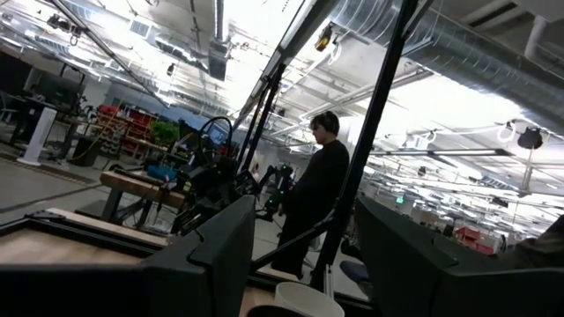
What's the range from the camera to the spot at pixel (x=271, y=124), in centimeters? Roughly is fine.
The depth is 570 centimeters.

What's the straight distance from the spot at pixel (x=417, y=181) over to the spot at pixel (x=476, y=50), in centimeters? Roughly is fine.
About 337 centimeters, straight-line.

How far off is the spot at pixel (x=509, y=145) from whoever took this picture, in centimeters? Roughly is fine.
About 429 centimeters.

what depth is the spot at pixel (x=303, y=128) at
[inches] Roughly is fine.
The depth is 222 inches.

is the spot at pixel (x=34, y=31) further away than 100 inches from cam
yes

